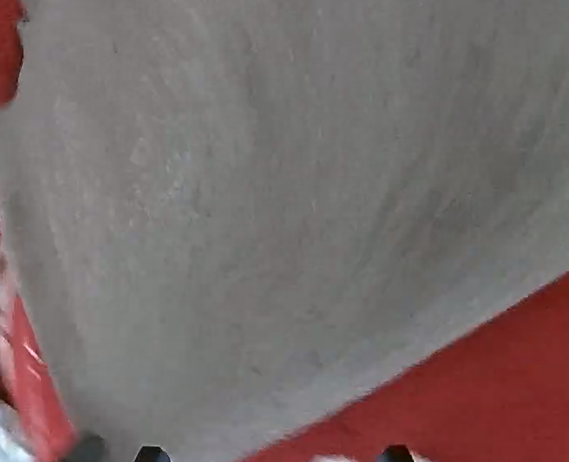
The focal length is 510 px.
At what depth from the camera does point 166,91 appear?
0.544ft

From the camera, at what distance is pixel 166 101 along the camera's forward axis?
0.547 feet

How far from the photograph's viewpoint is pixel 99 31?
0.187 meters

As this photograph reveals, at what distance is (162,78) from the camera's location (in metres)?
0.165

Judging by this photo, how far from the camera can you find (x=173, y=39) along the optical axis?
15.7 cm

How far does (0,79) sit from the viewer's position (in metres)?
0.288
